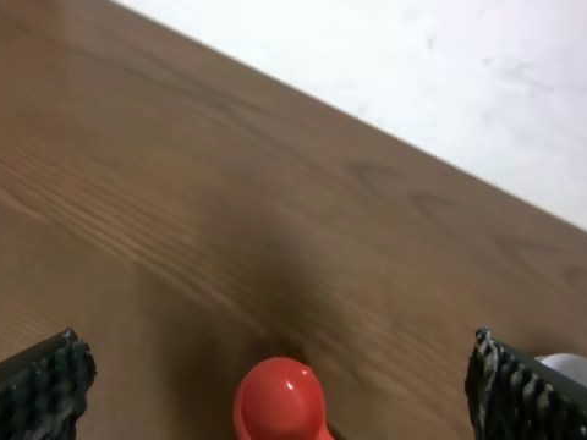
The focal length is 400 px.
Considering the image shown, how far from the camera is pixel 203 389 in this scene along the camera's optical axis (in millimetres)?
289

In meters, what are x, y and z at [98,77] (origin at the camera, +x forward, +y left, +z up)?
(0.453, 0.227, 0.166)

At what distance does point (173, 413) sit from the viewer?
0.896 ft

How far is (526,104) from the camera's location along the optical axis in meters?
0.468

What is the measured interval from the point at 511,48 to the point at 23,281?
520 mm

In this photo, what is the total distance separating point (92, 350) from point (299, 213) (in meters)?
0.228

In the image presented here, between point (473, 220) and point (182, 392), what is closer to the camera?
point (182, 392)

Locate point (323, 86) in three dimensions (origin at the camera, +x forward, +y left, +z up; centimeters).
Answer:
(53.7, -4.0, 18.0)

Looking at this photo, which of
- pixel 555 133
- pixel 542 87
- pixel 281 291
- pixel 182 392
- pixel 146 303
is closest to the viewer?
pixel 182 392

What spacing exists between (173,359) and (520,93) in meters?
0.464

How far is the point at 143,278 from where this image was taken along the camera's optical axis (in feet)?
1.071

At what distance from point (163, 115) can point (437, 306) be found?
0.359m

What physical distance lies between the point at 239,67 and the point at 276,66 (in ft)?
0.172

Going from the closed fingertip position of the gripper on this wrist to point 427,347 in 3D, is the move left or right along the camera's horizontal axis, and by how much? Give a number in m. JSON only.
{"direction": "right", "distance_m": 0.126}

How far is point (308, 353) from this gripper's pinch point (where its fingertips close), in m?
0.246

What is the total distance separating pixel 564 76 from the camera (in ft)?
1.432

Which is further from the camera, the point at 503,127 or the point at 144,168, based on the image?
the point at 503,127

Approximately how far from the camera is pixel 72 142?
1.273 feet

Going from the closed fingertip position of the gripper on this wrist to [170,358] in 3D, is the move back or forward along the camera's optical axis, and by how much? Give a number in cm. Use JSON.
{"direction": "forward", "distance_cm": 19.9}

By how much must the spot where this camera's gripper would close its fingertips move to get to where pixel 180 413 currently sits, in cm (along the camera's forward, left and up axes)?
(17.9, 7.6, -10.2)

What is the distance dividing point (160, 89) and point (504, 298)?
45.8cm

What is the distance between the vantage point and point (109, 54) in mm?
484

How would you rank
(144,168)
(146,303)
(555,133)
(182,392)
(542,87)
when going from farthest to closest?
(555,133) → (542,87) → (144,168) → (146,303) → (182,392)

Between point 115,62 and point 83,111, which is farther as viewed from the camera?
point 115,62

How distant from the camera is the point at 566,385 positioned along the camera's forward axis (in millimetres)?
72

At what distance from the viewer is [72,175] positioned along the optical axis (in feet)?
1.200

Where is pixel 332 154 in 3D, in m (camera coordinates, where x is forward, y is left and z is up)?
(0.491, -0.047, 0.080)
